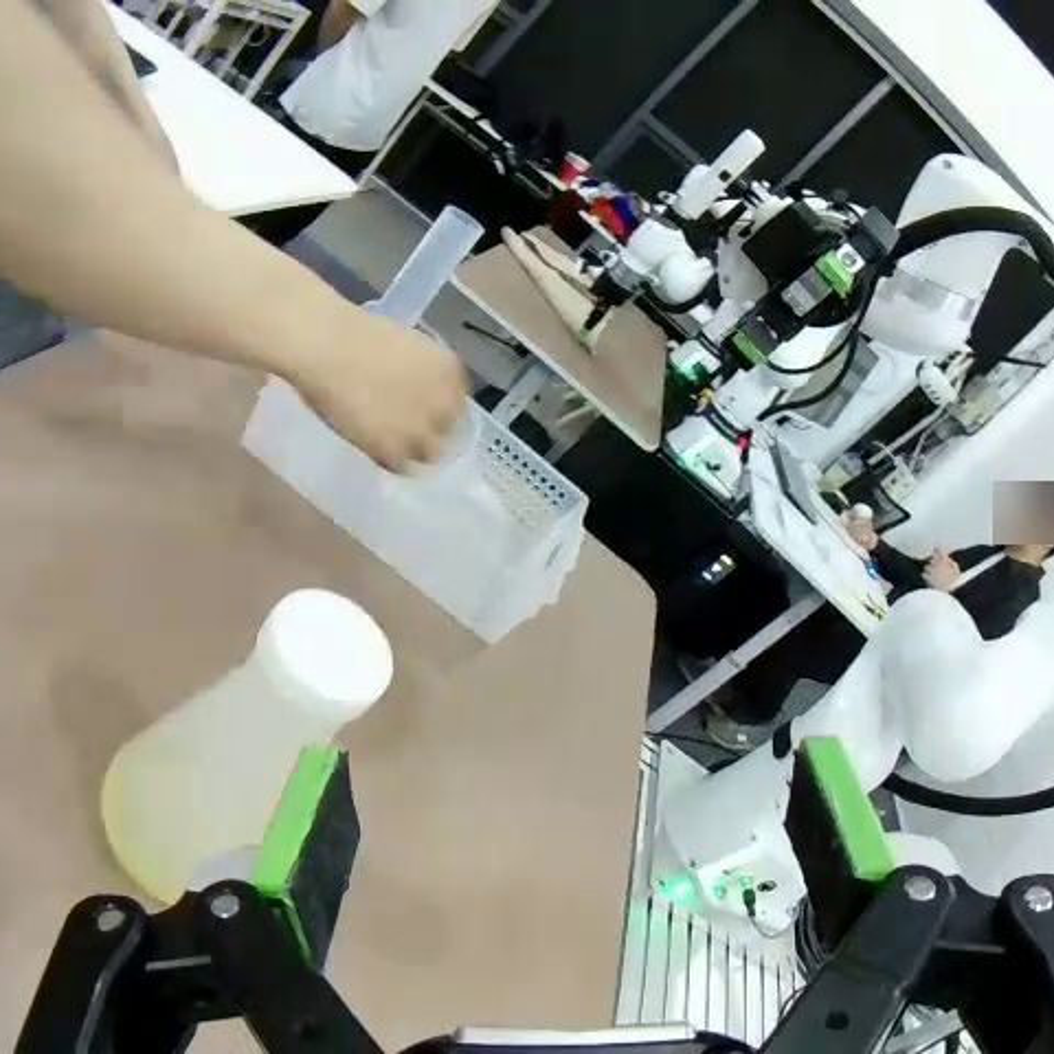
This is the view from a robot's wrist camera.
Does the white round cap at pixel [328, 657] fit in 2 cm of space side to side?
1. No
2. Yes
1
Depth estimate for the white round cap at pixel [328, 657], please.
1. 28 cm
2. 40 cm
1
